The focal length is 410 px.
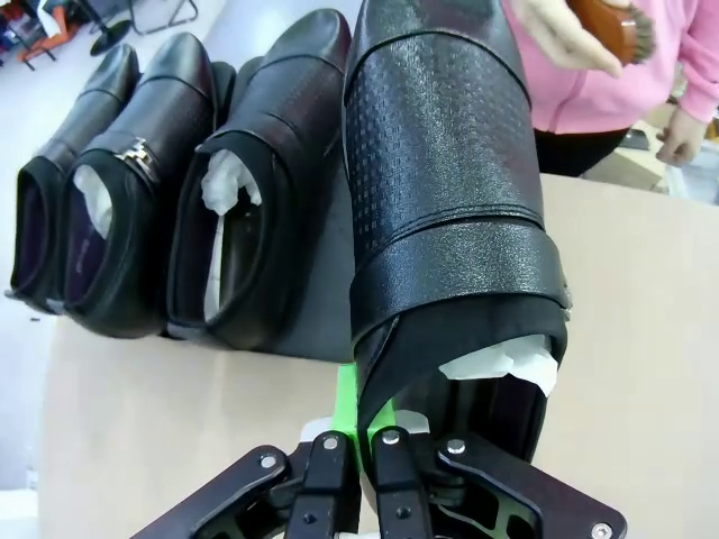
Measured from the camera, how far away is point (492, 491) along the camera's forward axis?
8.3 cm

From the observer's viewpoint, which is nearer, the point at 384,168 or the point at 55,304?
the point at 384,168

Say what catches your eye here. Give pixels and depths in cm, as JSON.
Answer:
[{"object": "perforated shoe", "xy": [449, 215], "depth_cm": 11.2}]

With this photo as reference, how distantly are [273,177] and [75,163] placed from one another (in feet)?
0.52

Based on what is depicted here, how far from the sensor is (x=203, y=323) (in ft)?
0.69

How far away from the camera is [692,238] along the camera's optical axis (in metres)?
0.34

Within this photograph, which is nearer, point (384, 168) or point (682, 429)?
point (384, 168)

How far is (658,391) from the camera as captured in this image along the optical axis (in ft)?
0.99

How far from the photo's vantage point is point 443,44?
4.98 inches

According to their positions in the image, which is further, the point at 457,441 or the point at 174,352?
the point at 174,352

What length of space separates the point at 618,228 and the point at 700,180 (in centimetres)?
138.2

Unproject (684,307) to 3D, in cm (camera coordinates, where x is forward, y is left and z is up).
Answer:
(31.9, -32.5, -3.2)

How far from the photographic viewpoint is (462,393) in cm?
13.1

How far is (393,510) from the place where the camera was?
0.08 metres

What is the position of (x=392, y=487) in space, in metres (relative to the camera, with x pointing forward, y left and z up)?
(0.086, -0.007, -0.049)

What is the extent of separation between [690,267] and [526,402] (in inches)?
14.24

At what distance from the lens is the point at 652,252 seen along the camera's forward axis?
341 mm

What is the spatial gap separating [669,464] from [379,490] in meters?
0.37
